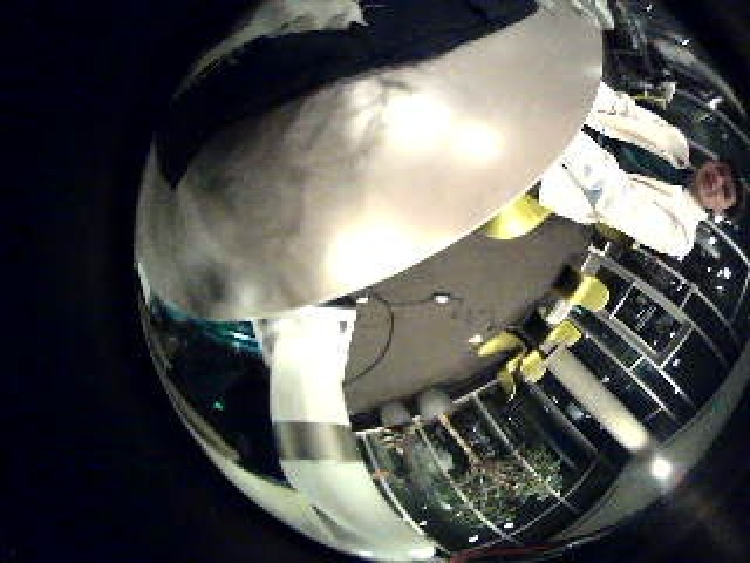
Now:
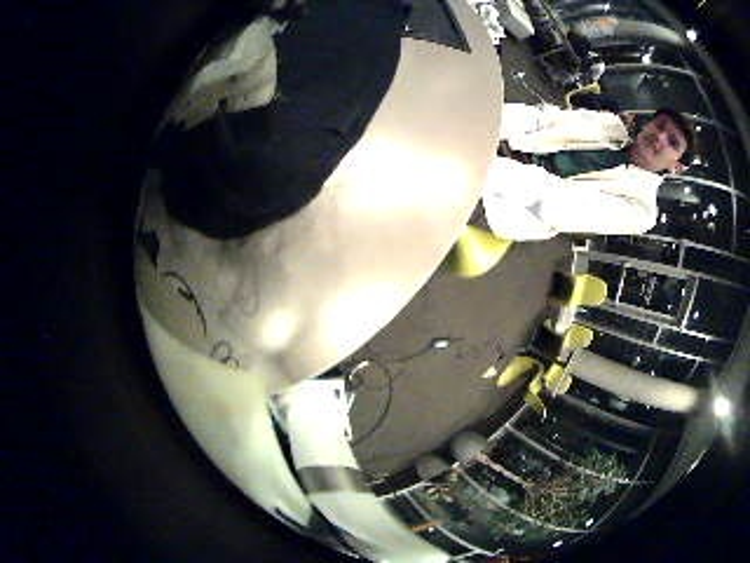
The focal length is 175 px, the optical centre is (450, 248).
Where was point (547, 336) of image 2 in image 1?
[537, 323]
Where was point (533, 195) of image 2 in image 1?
[595, 178]
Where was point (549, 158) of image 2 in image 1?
[614, 144]
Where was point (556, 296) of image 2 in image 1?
[559, 288]
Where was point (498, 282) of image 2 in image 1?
[514, 254]
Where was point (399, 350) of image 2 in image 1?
[401, 294]
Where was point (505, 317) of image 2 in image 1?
[507, 291]
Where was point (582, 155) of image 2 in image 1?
[646, 157]
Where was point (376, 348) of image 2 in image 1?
[383, 287]
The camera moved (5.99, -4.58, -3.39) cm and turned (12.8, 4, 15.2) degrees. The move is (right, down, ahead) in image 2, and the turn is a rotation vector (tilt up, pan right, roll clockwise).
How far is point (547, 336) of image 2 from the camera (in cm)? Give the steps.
Match in image 1: (537, 323)
Lens distortion: too large to triangulate
Depth ≈ 245.4 cm
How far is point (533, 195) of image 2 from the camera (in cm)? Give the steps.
Match in image 1: (595, 178)
Lens distortion: too large to triangulate
Depth ≈ 40.2 cm
